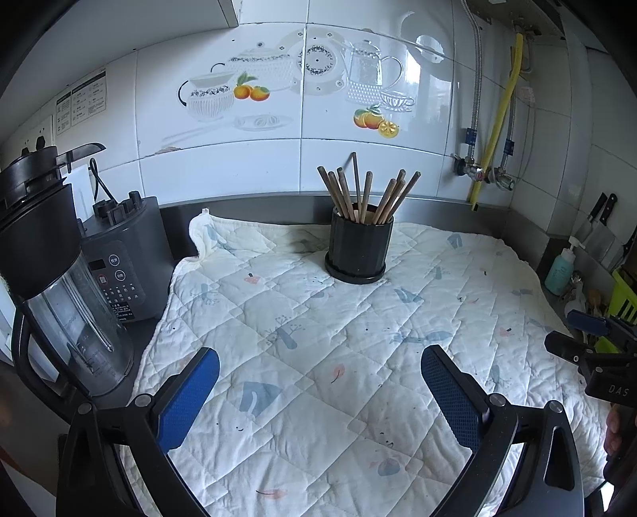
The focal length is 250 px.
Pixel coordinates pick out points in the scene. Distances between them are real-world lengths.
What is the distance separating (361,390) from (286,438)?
0.332ft

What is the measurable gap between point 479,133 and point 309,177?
0.450 meters

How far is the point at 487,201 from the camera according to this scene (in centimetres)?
55.7

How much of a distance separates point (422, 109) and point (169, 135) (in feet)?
1.689

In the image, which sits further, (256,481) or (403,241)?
(403,241)

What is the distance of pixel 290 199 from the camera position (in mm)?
449

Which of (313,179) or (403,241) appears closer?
(313,179)

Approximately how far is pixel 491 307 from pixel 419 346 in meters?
0.202

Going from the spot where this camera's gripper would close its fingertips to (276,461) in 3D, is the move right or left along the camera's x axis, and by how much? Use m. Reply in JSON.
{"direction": "left", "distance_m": 0.041}

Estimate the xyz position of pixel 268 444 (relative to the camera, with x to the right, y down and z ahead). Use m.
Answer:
(-0.049, 0.165, 0.197)

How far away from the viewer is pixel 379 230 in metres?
0.368

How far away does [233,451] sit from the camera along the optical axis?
0.606 ft

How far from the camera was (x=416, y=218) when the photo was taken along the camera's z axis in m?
0.524

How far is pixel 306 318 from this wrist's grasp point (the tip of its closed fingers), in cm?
21.7

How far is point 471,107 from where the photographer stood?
1.297 feet

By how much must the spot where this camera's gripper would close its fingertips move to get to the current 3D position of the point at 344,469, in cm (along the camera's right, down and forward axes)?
(2.5, 14.9, 4.7)

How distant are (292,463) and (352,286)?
29.2cm

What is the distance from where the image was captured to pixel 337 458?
7.41 inches

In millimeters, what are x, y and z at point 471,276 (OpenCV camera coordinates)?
(329, -1, 455)

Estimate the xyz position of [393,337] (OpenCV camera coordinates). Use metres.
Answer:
(0.104, 0.084, 0.322)

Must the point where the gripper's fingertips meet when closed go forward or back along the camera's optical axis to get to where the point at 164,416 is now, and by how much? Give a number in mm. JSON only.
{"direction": "back", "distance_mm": 72}

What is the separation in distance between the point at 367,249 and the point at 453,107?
16.21 inches

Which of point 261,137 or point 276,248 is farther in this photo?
point 276,248

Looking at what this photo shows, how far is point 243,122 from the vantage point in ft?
1.204

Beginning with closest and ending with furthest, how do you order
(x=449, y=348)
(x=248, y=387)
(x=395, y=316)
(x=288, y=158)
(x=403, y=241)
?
(x=248, y=387), (x=449, y=348), (x=395, y=316), (x=288, y=158), (x=403, y=241)

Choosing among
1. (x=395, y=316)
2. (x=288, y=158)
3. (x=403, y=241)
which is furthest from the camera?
(x=403, y=241)

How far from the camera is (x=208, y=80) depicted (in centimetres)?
29.9
